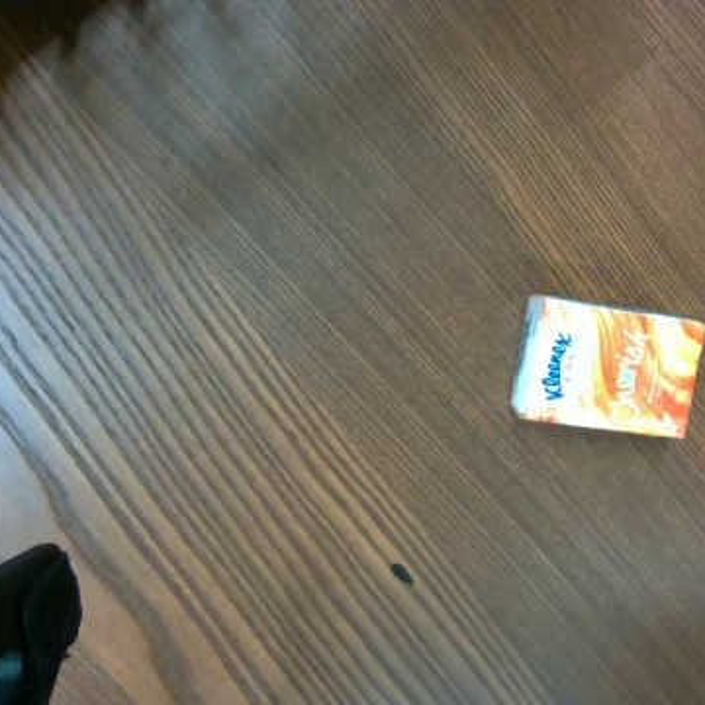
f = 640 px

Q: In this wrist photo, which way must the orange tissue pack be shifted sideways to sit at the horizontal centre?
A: left
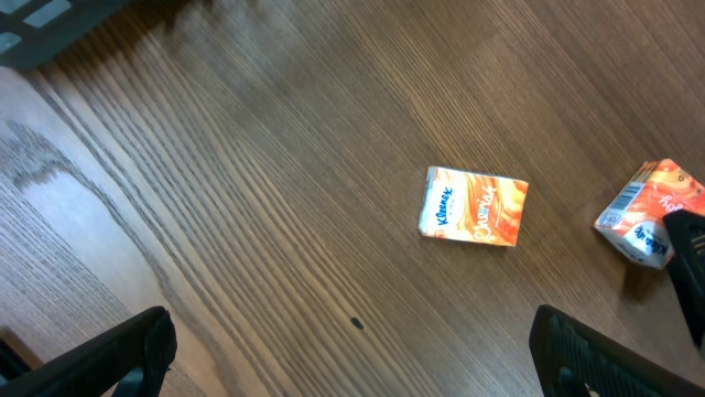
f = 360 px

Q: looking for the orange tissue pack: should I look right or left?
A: right
